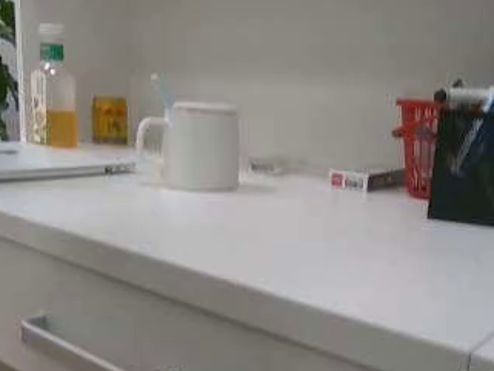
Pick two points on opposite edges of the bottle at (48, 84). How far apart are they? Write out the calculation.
True size ~ 6.8 cm
Edge pixels: (30, 83), (73, 86)
Size in the image = sqrt((73 - 30)**2 + (86 - 83)**2) = 43 px
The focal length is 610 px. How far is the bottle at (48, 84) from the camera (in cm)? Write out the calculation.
Distance from the camera = focal length * true size / size in the image = 610 * 6.8 / 43 = 96.5 cm
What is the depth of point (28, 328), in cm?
47.8
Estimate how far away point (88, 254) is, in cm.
45.1
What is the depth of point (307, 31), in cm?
97.0
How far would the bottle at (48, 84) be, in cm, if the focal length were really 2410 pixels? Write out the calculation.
Distance from the camera = focal length * true size / size in the image = 2410 * 6.8 / 43 = 381.1 cm
